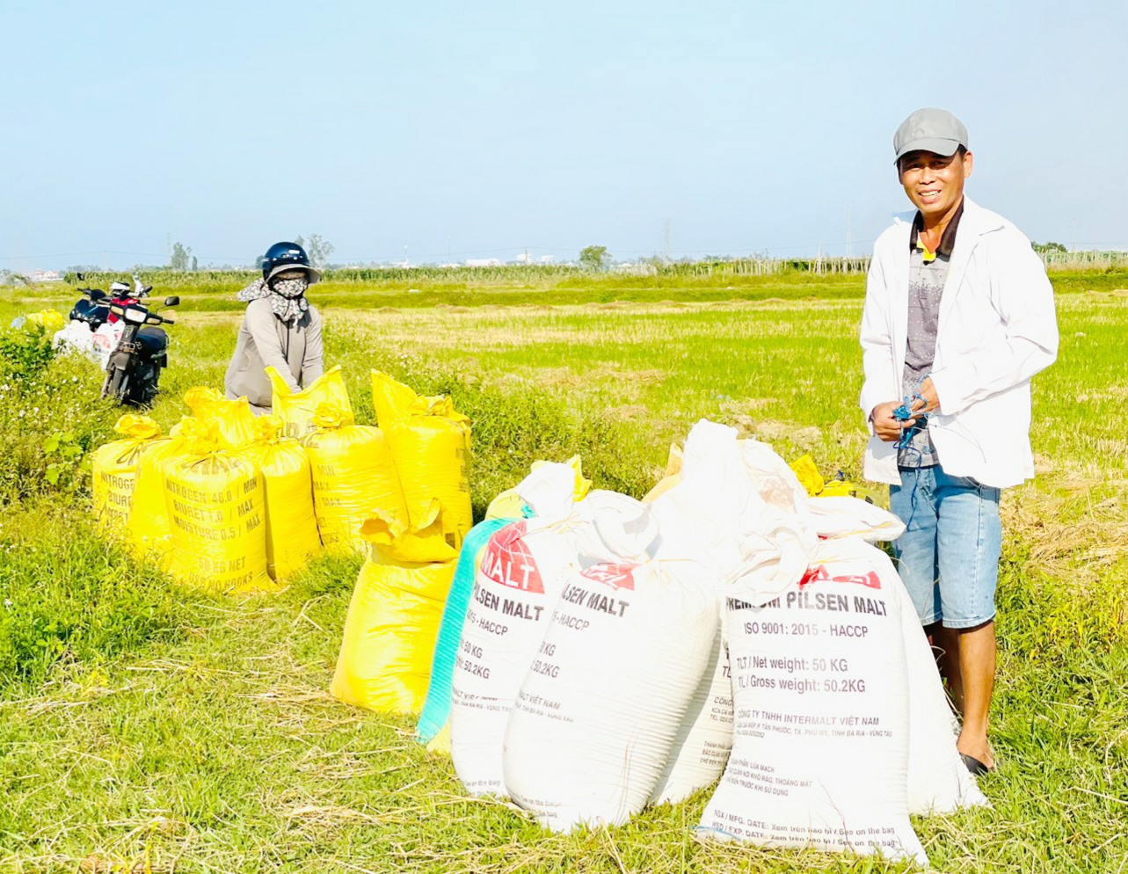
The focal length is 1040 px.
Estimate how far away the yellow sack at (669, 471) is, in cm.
312.1
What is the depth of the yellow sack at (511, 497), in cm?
343.2
